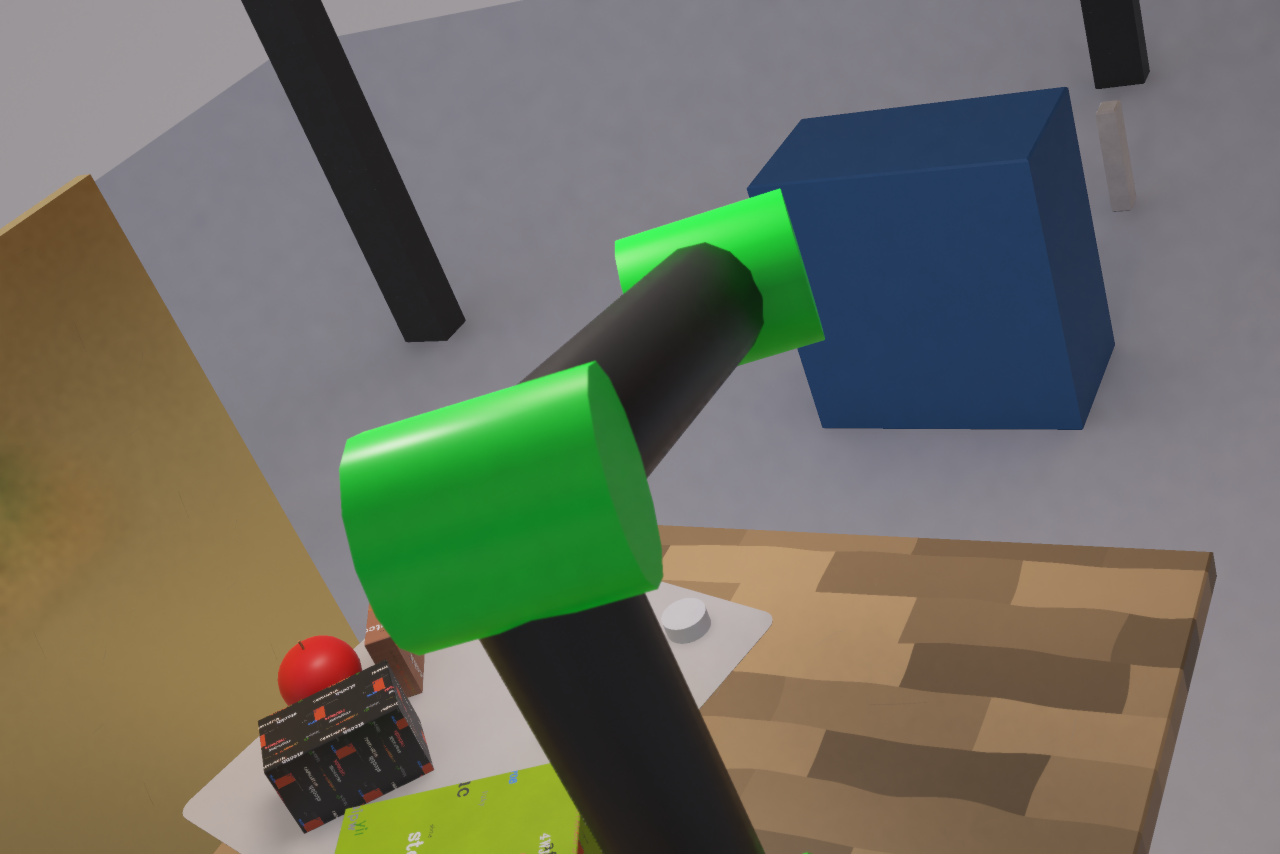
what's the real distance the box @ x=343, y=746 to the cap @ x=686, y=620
approx. 0.31 meters

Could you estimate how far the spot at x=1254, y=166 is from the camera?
approx. 3.06 meters

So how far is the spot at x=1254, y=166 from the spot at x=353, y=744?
approx. 2.56 meters

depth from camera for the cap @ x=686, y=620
approx. 1.24 meters

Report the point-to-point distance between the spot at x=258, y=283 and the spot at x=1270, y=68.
approx. 2.90 meters

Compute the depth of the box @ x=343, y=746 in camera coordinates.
approx. 1.18 meters

